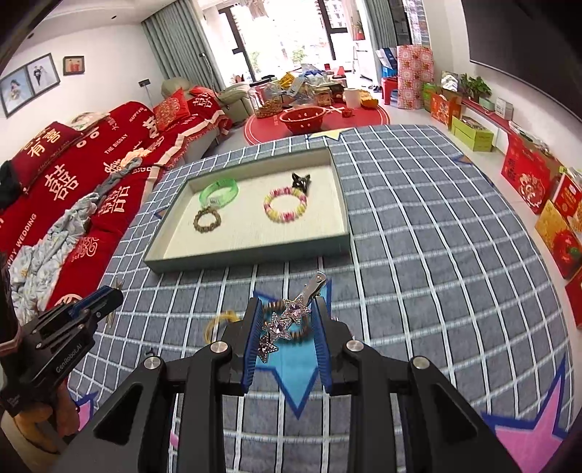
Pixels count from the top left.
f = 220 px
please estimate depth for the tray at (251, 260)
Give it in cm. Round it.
Roughly 26 centimetres.
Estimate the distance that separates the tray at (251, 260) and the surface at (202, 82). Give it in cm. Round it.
Roughly 349 centimetres.
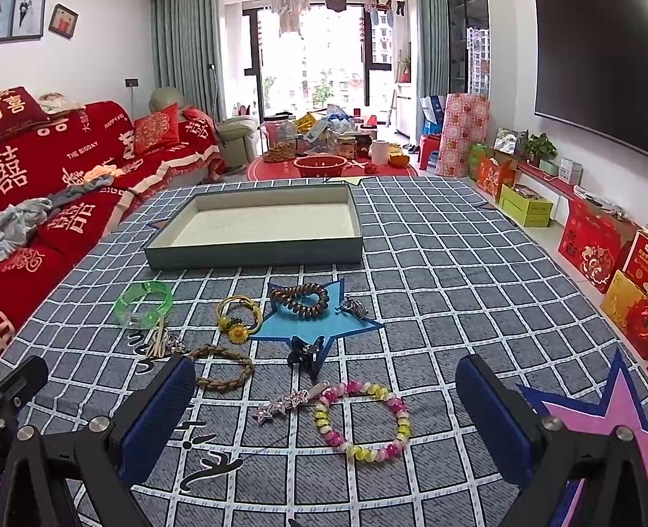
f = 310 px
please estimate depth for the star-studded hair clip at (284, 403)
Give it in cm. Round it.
Roughly 21 centimetres.
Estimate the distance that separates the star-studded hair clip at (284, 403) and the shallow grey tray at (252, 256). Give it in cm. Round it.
Roughly 20 centimetres.
